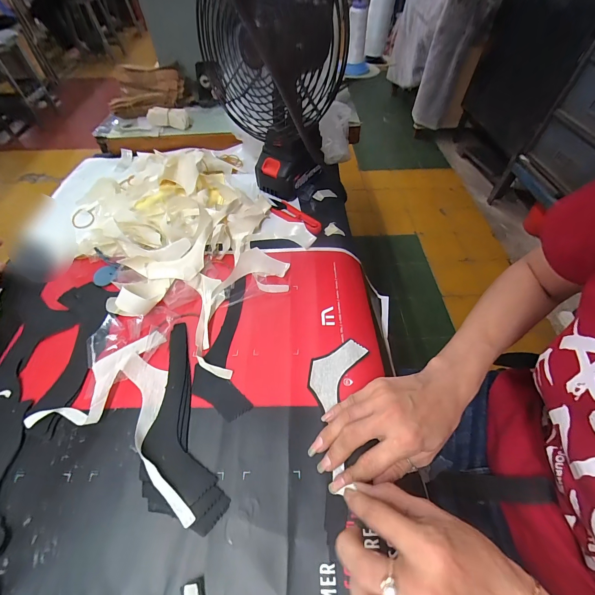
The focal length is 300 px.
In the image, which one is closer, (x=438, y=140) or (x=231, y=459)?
(x=231, y=459)

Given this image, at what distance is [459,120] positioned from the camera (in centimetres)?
196.6

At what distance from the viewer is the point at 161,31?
592mm

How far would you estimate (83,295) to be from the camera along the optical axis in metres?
0.402

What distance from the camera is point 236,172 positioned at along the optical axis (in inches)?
22.85

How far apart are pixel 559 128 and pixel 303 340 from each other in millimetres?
1544

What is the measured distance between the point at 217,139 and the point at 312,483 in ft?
2.109

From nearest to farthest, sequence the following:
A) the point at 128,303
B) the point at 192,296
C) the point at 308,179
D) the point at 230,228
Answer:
1. the point at 128,303
2. the point at 192,296
3. the point at 230,228
4. the point at 308,179

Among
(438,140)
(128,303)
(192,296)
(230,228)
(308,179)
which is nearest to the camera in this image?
(128,303)

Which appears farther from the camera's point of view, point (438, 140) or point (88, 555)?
point (438, 140)

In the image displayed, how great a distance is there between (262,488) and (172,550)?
83 mm

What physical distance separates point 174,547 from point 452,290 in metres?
1.577

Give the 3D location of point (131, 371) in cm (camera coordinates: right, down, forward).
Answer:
(-18.3, 8.2, 32.9)

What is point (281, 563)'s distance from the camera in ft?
0.786

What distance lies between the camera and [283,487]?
0.892 ft

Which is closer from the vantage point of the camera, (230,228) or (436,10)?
(230,228)

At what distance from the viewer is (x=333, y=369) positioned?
335mm

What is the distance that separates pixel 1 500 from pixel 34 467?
1.17 inches

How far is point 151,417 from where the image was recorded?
304 mm

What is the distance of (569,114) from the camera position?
1.166 metres

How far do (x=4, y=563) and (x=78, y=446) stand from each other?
0.292ft

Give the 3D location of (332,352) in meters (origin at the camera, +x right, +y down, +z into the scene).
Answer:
(0.041, 0.064, 0.346)

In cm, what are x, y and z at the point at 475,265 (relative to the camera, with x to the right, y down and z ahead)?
(88.6, -15.7, 148.4)
